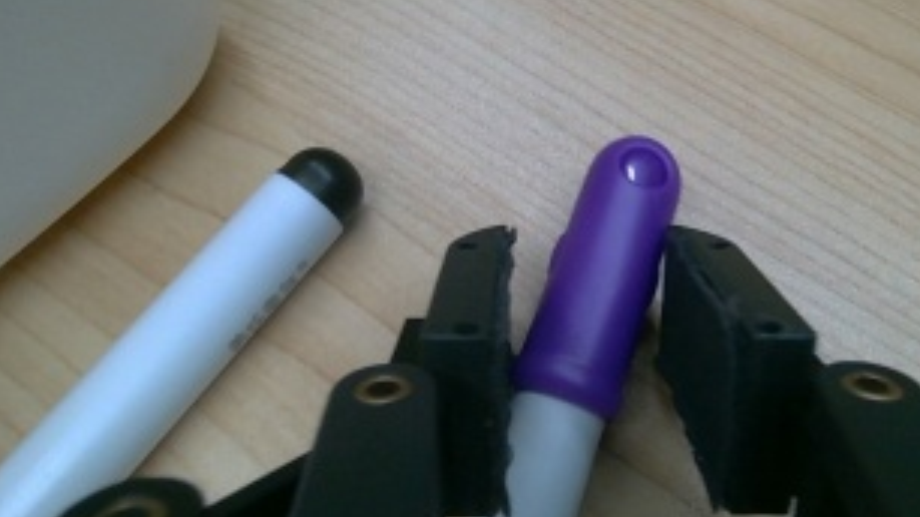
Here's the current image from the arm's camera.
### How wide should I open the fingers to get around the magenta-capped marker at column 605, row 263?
14 mm

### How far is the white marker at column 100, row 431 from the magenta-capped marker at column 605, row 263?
76 mm

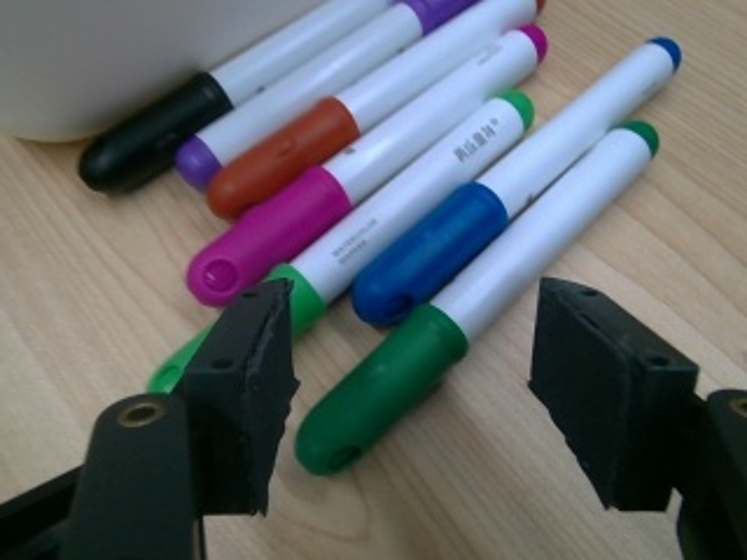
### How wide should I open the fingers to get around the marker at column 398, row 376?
14 mm

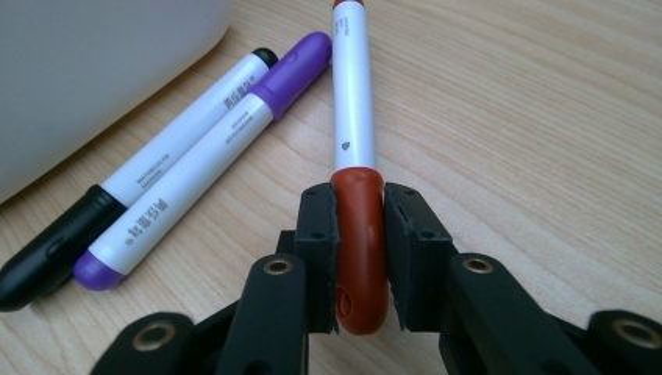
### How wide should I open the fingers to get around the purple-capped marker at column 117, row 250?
14 mm

